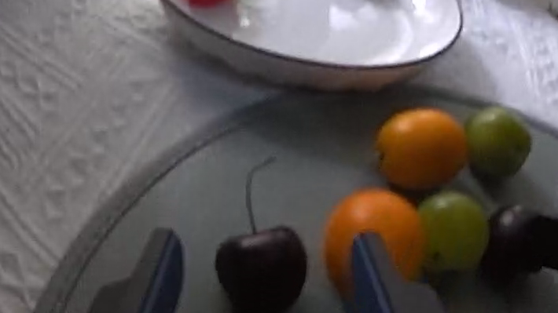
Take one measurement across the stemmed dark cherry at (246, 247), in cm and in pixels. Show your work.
Actual span: about 2.6 cm
Opposite edges: (214, 259), (295, 231)
Span in pixels = sqrt((295 - 214)^2 + (259 - 231)^2) = 86 px
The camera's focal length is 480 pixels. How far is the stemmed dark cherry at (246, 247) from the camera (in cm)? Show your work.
Depth = focal length * actual span / span in pixels = 480 * 2.6 / 86 = 14.5 cm
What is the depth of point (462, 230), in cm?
15.2
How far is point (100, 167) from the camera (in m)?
0.181
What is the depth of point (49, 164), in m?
0.177
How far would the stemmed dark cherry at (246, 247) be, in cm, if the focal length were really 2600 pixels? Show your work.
Depth = focal length * actual span / span in pixels = 2600 * 2.6 / 86 = 78.6 cm
